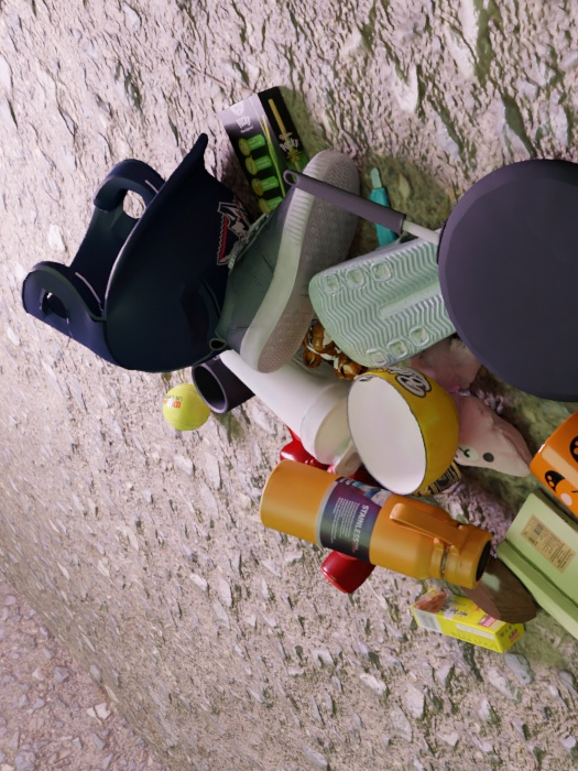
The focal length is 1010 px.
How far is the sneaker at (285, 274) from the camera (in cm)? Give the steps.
Opposite edges: (348, 156), (242, 359)
Real span parallel to the image plane: about 21.8 cm
Span in the image = sqrt((348 - 242)^2 + (359 - 156)^2) = 229 px
Distance = focal length * real span / span in the image = 1010 * 21.8 / 229 = 96.1 cm
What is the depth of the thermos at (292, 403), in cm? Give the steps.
Opposite edges: (228, 350), (349, 476)
Real span parallel to the image plane: about 19.3 cm
Span in the image = sqrt((349 - 228)^2 + (476 - 350)^2) = 175 px
Distance = focal length * real span / span in the image = 1010 * 19.3 / 175 = 111.4 cm
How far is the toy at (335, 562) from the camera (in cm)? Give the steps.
Opposite edges: (291, 430), (351, 594)
Real span parallel to the image plane: about 20.5 cm
Span in the image = sqrt((351 - 291)^2 + (594 - 430)^2) = 175 px
Distance = focal length * real span / span in the image = 1010 * 20.5 / 175 = 118.3 cm
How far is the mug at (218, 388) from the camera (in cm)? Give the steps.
Opposite edges: (203, 363), (235, 407)
Real span parallel to the image plane: about 6.8 cm
Span in the image = sqrt((235 - 203)^2 + (407 - 363)^2) = 54 px
Distance = focal length * real span / span in the image = 1010 * 6.8 / 54 = 127.2 cm
